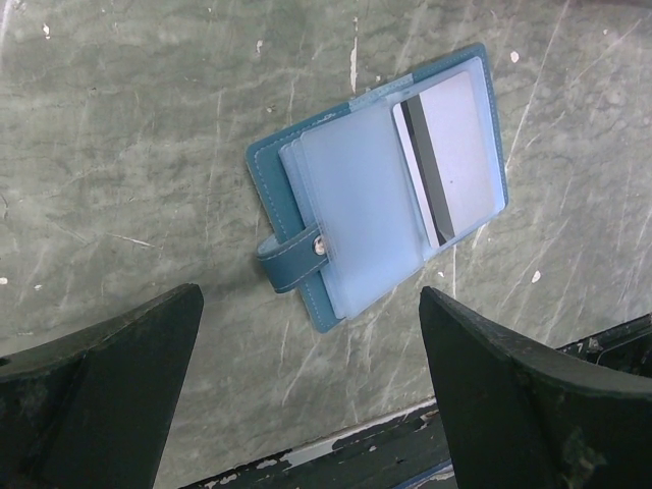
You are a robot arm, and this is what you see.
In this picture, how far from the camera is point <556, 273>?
Maybe 31.8 centimeters.

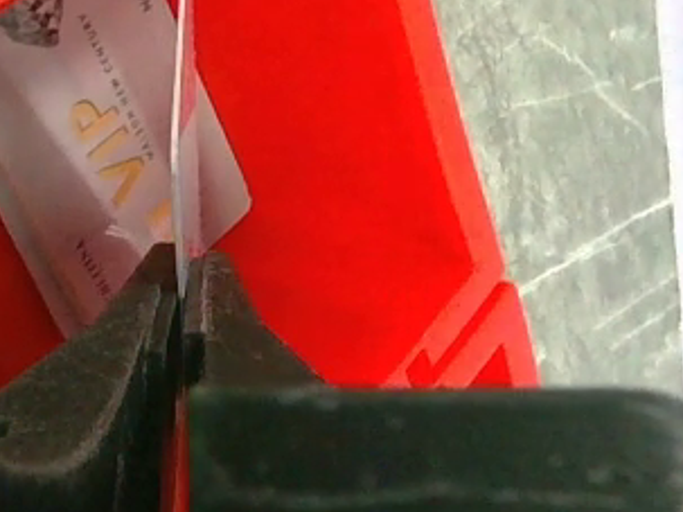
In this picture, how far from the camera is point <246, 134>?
Maybe 21.4 centimeters.

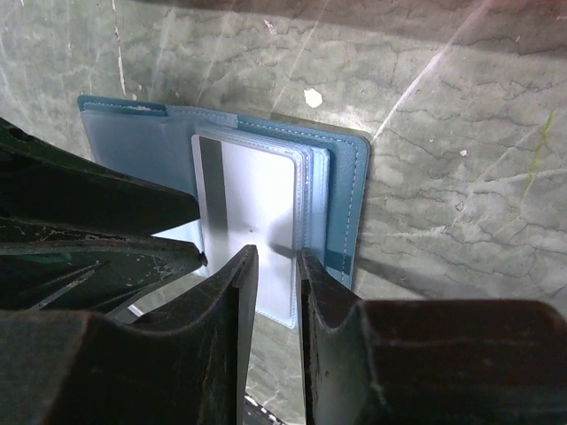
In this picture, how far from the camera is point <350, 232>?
Maybe 14.0 centimeters.

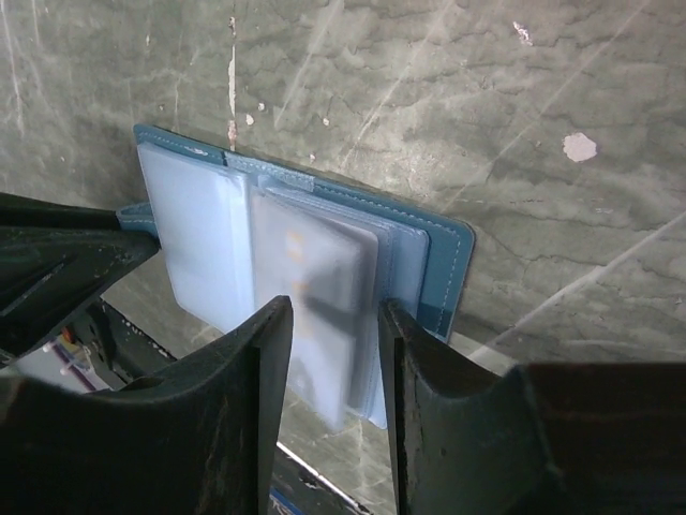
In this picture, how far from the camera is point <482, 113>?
Maybe 11.0 centimeters.

